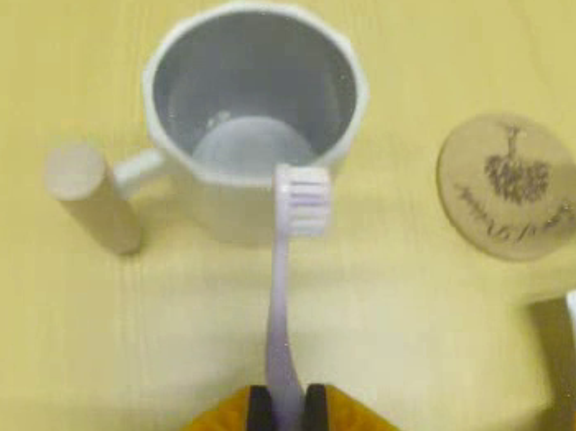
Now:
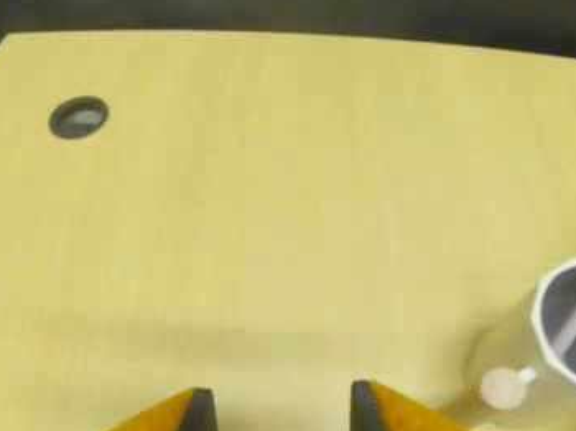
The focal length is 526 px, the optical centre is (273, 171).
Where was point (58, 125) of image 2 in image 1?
out of view
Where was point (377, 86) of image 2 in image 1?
out of view
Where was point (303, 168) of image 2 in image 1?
out of view
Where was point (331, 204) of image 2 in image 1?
[47, 0]
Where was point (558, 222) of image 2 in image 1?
[303, 0]
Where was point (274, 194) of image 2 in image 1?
out of view
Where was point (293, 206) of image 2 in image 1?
[12, 6]
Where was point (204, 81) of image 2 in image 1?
out of view
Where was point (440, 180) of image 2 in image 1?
out of view
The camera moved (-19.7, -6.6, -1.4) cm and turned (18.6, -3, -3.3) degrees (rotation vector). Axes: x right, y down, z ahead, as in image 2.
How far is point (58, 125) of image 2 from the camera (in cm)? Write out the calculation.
Same point in image 1: out of view, so can't triangulate
Estimated depth ≈ 48.4 cm
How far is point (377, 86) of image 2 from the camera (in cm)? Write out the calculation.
Same point in image 1: out of view, so can't triangulate
Estimated depth ≈ 53.0 cm
